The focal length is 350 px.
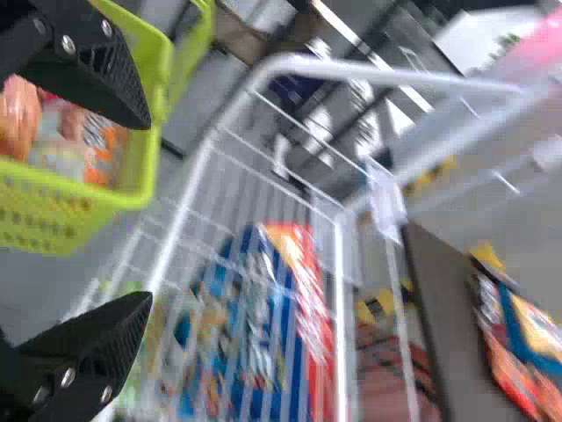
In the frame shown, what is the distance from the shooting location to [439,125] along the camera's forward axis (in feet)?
6.903

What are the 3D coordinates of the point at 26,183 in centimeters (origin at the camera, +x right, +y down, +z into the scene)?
(-24.9, -2.5, 33.1)

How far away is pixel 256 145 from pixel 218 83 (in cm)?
51.0

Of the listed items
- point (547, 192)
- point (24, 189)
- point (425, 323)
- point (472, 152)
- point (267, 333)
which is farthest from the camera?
point (472, 152)

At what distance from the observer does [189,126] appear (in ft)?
6.173

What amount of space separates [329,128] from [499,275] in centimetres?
198.7

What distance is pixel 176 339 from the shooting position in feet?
1.618

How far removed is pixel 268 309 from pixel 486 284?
3.504ft

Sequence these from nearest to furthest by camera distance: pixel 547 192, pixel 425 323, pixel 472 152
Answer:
pixel 425 323
pixel 547 192
pixel 472 152

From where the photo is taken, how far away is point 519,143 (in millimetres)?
1617

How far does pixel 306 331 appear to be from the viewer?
1.476ft

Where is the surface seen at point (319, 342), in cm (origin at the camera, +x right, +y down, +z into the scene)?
(4.4, 17.3, 44.7)

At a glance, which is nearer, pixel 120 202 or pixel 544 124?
pixel 120 202

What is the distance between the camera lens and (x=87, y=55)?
115mm

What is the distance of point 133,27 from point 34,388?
58.0cm

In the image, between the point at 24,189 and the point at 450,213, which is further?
the point at 450,213

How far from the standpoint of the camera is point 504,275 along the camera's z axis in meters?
1.355

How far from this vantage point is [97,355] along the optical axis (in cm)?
12.6

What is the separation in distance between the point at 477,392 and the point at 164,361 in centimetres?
85.2

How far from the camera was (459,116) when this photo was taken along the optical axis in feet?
6.543

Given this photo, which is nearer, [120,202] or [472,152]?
[120,202]

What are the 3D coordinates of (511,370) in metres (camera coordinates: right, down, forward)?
(0.678, 0.485, 1.026)

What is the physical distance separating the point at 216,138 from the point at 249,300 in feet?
0.747
